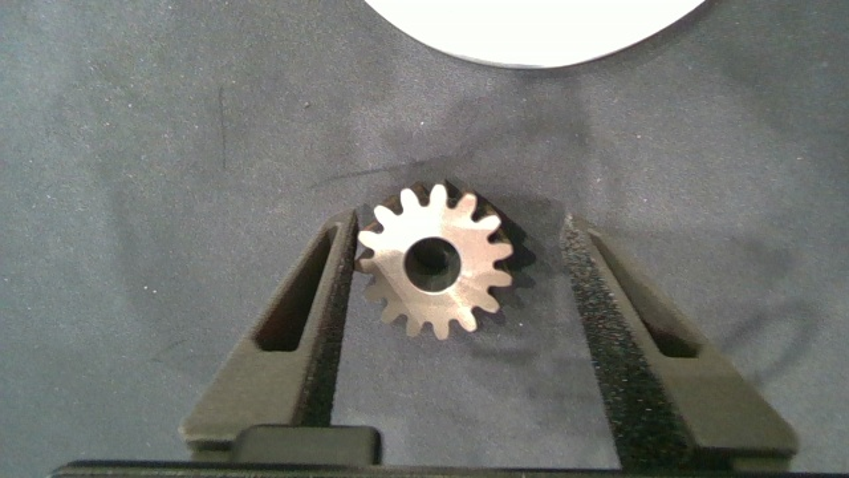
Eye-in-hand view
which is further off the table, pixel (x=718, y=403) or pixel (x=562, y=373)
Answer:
It's pixel (x=718, y=403).
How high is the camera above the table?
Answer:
It's 13.7 cm up.
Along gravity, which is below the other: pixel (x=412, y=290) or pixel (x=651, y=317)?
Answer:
It's pixel (x=412, y=290).
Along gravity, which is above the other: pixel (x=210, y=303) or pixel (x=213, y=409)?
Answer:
Pixel (x=213, y=409) is higher.
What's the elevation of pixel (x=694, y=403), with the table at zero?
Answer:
Its height is 7.4 cm.
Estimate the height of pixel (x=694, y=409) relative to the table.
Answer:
It's 7.5 cm up.
